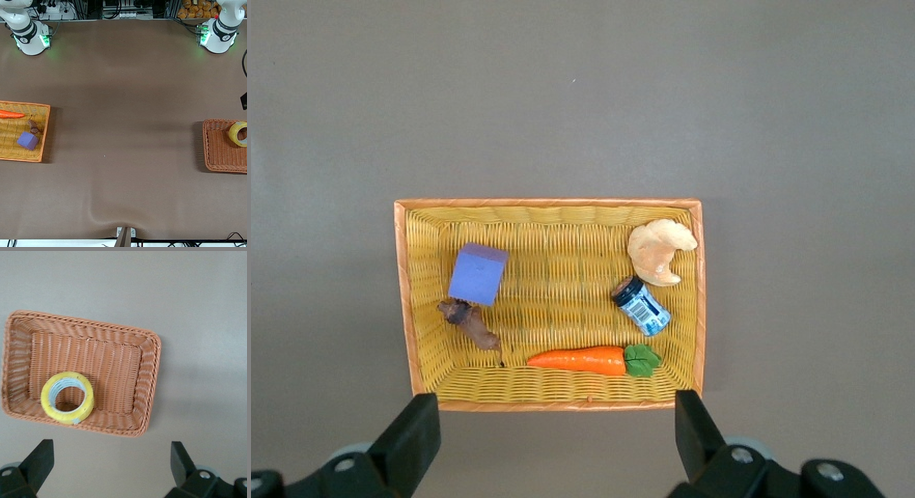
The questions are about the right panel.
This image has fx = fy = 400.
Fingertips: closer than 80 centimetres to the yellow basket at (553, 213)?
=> yes
